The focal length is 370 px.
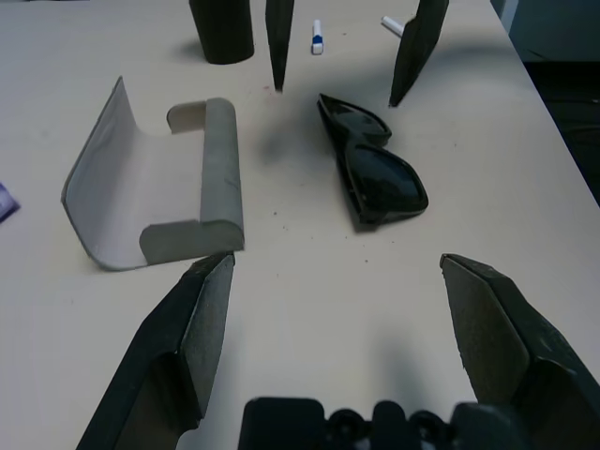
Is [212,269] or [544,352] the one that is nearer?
[544,352]

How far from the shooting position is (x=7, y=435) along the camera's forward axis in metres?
0.146

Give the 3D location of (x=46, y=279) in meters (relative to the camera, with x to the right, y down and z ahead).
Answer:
(-0.142, 0.029, 0.203)

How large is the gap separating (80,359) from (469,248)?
0.196 meters

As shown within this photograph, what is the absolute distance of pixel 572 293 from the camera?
0.167 m

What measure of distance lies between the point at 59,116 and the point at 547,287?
417 millimetres

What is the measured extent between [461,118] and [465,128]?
0.054 ft

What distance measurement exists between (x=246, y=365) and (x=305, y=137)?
0.184m

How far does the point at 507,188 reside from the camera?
0.730 feet

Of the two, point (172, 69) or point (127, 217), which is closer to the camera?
point (127, 217)

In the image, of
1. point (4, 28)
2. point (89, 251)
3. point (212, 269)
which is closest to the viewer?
point (212, 269)

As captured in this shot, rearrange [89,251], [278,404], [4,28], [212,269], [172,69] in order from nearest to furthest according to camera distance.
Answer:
1. [278,404]
2. [212,269]
3. [89,251]
4. [172,69]
5. [4,28]

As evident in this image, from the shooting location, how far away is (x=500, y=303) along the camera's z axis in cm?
8.5

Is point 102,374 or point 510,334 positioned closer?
point 510,334

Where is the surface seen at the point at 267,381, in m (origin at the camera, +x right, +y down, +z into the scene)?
(-0.014, 0.063, 0.152)

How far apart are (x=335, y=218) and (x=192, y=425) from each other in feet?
0.490

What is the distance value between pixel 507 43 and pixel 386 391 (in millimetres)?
402

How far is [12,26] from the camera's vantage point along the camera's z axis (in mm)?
623

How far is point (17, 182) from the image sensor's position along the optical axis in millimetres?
277

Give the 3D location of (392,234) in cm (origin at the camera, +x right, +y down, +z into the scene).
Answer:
(5.1, 0.4, 20.4)

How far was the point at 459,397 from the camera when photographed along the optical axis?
0.140 metres

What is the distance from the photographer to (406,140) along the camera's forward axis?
10.67 inches

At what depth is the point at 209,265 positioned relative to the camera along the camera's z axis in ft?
0.343
